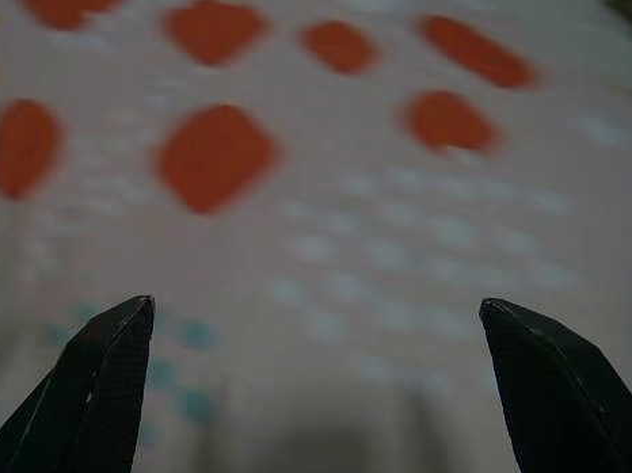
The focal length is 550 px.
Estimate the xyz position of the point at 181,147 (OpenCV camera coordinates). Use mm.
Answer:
(-72, -47, 288)

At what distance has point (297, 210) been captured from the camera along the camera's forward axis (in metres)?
0.264

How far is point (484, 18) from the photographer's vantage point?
1.197 feet

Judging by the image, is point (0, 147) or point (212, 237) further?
point (0, 147)

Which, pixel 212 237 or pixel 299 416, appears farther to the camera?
pixel 212 237

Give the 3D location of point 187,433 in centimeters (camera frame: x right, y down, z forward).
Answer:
(-5.5, 8.4, 23.1)

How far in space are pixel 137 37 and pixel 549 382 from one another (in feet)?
1.003

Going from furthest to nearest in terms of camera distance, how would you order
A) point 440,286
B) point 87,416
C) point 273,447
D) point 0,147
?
point 0,147
point 440,286
point 273,447
point 87,416

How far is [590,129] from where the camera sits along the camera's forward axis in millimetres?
304

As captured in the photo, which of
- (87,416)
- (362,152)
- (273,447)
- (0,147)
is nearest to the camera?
(87,416)

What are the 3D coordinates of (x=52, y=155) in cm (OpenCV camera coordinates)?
(-14.8, -4.5, 30.0)

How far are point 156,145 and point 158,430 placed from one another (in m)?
0.145

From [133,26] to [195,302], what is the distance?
0.181 meters

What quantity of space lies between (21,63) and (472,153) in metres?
0.265

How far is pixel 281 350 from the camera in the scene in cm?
23.4

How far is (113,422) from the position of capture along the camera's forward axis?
81 millimetres

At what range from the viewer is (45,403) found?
73 mm

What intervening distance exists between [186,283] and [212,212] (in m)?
0.038

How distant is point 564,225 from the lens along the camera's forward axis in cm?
26.2

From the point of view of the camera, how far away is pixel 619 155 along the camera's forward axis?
11.64 inches

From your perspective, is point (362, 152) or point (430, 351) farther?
point (362, 152)

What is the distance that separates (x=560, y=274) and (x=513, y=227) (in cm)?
2.8

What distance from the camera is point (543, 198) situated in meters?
0.269
